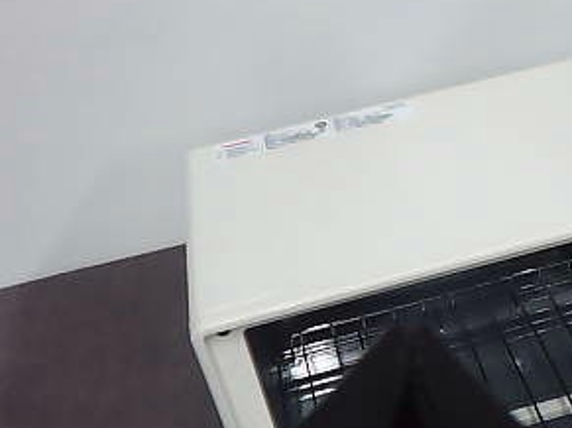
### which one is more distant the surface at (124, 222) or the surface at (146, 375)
surface at (124, 222)

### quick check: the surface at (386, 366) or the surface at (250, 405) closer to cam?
surface at (386, 366)

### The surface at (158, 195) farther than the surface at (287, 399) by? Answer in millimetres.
242

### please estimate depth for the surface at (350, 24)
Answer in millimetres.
837

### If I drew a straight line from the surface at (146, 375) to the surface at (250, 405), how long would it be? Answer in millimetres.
267

